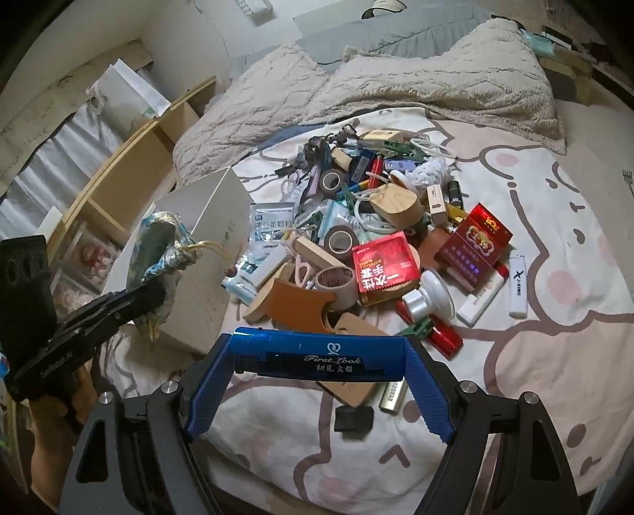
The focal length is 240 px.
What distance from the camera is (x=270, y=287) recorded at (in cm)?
28.8

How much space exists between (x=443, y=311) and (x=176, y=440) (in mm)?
203

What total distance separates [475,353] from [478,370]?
1.6 cm

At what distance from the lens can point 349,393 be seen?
0.192 meters

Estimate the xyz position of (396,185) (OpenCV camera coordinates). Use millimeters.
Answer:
(98, -115, 285)

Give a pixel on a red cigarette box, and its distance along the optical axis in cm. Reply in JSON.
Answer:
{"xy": [475, 238], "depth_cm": 20.9}

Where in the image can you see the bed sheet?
[535,317]

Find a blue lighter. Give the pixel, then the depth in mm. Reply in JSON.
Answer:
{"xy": [313, 352], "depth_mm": 105}

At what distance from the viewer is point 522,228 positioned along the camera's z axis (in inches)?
8.32

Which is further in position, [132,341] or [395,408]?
[132,341]

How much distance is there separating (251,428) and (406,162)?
1.300 feet

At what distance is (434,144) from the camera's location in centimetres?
33.9

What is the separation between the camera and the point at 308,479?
0.594ft

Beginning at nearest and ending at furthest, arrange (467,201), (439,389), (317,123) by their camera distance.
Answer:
(439,389), (467,201), (317,123)

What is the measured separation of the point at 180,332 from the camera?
274mm

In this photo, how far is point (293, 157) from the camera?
0.482 m

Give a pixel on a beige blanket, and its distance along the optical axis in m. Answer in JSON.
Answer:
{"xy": [396, 79], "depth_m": 0.404}

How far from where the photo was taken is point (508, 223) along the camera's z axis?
0.223 metres

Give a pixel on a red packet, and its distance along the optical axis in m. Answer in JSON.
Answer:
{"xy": [386, 265], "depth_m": 0.237}

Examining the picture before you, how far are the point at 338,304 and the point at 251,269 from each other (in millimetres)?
146

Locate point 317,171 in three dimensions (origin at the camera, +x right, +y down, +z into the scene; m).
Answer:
(-0.002, -0.161, 0.353)

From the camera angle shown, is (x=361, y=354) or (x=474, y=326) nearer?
(x=361, y=354)
